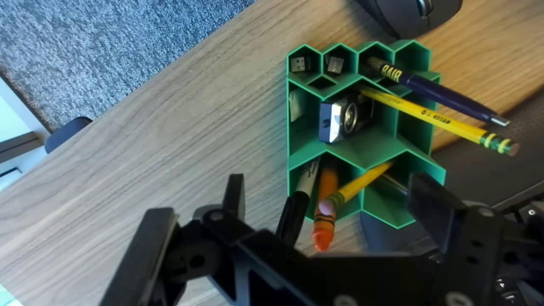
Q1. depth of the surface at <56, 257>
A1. 369 mm

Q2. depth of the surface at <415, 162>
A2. 223 mm

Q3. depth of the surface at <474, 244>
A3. 91 mm

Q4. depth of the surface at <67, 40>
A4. 1029 mm

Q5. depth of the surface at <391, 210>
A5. 229 mm

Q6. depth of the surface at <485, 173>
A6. 267 mm

